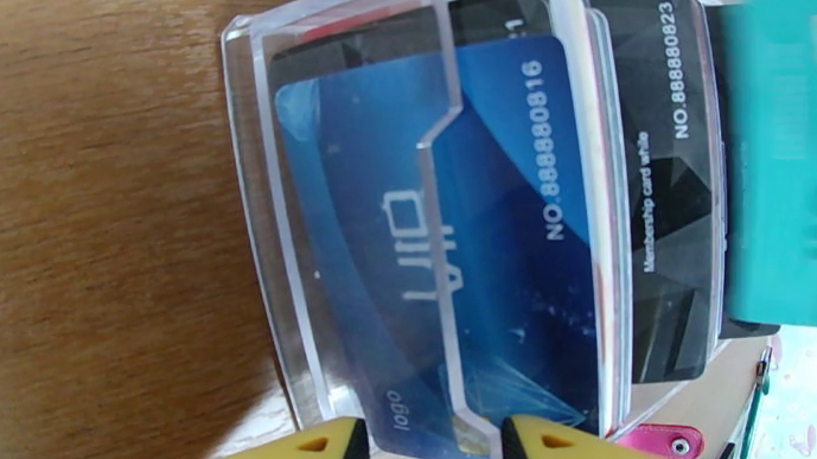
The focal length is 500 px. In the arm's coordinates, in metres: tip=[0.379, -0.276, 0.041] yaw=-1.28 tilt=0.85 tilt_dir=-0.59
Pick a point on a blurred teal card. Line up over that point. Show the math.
Blurred teal card: pixel (806, 165)
Where the gripper would land: (454, 428)
Error right in the picture ≈ 0.058 m
Error up in the picture ≈ 0.052 m
Picture right, in the arm's axes = (cos(yaw), sin(yaw)) = (cos(-1.28), sin(-1.28)) = (0.287, -0.958)
Picture up, in the arm's axes = (-sin(yaw), cos(yaw)) = (0.958, 0.287)
Move = error right · picture right + error up · picture up = 0.058 · (0.287, -0.958) + 0.052 · (0.958, 0.287) = (0.066, -0.041) m
New position = tip + move = (0.379, -0.276) + (0.066, -0.041) = (0.445, -0.317) m
Distance to move = √(0.066² + (-0.041)²) = 0.078 m
Lined up to begin with (within 0.02 m)? 0.078 ≥ 0.02, so no
